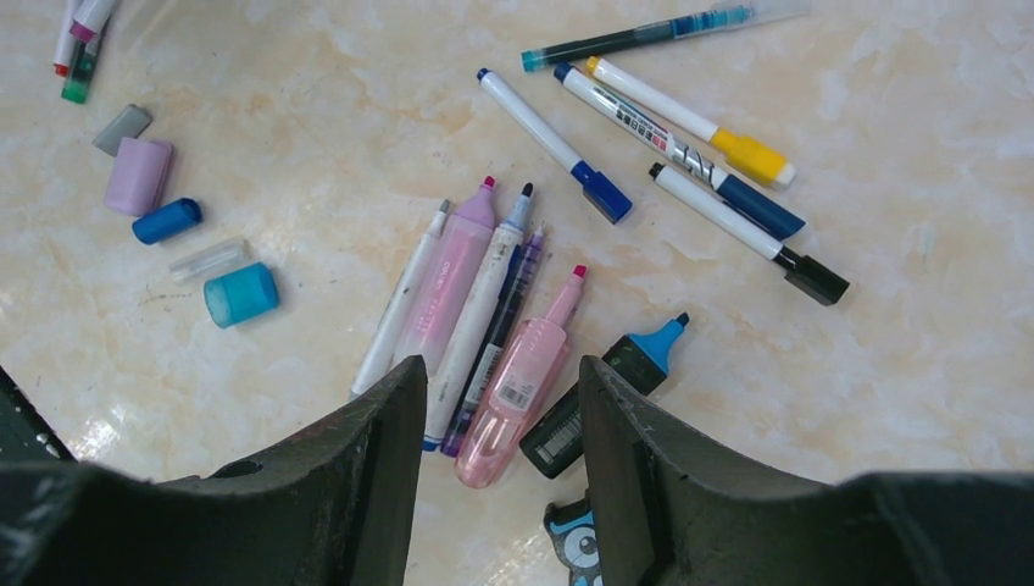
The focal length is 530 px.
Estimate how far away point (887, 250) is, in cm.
24.8
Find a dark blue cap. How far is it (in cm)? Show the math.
Pixel: (177, 216)
Opposite edges: (136, 235), (199, 206)
Size in the image = √((199 − 136)² + (235 − 206)²) = 69 px
Real size ≈ 3.4 cm
Distance from the camera = focal length × real size / size in the image = 530 × 3.4 / 69 = 26.1 cm
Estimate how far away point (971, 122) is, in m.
0.25
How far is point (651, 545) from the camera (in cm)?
7.3
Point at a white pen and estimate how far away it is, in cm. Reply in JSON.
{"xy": [389, 332], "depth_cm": 25.9}
